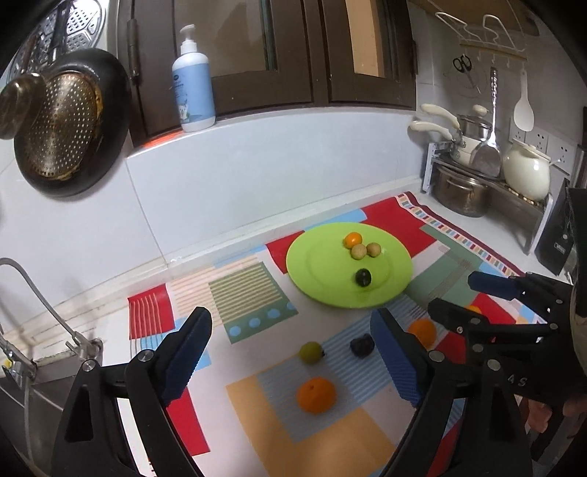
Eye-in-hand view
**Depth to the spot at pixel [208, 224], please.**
372 mm.

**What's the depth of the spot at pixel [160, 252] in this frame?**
349 mm.

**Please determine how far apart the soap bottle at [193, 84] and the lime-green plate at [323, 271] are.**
363 mm.

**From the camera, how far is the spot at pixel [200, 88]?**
251 mm.

